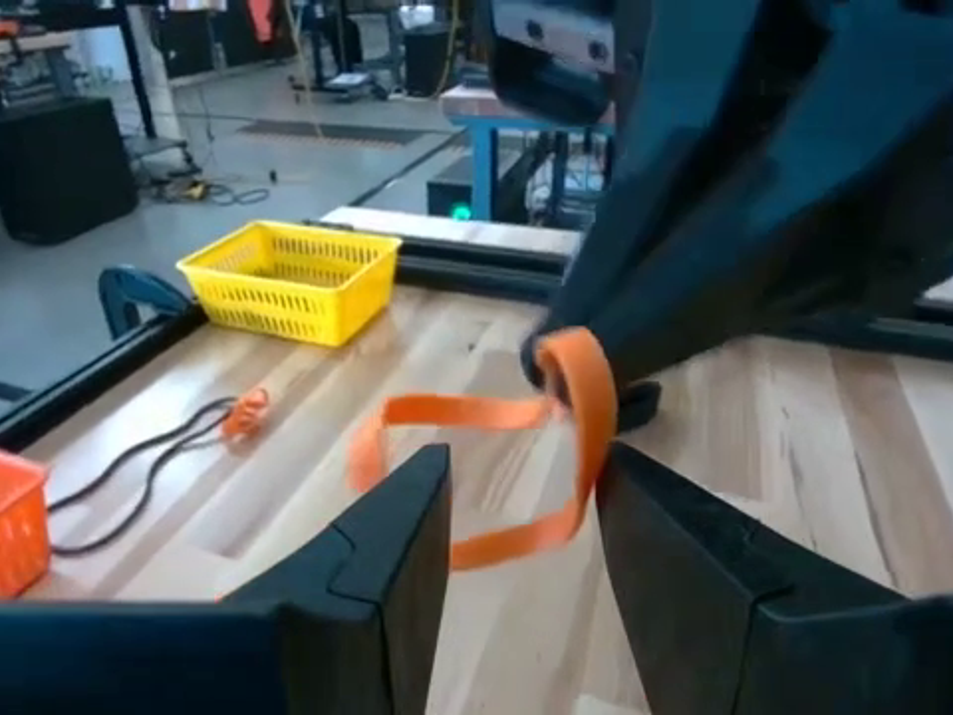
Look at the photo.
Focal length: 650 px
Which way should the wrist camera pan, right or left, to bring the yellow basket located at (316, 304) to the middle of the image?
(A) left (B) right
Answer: (A) left
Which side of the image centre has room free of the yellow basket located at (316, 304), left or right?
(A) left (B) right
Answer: (B) right
